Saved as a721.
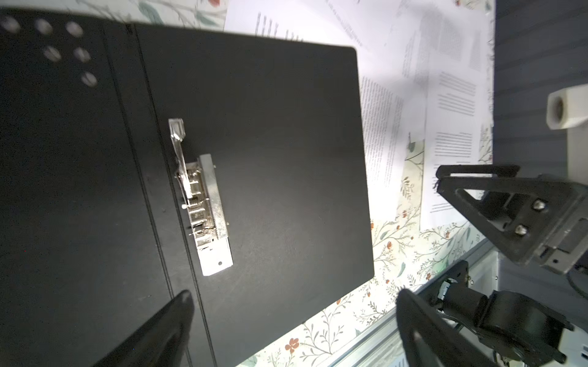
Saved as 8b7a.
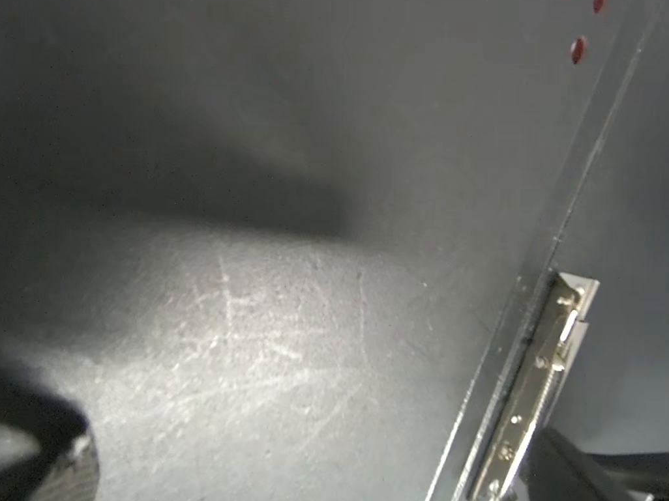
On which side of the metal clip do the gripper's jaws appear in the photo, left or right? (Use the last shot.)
left
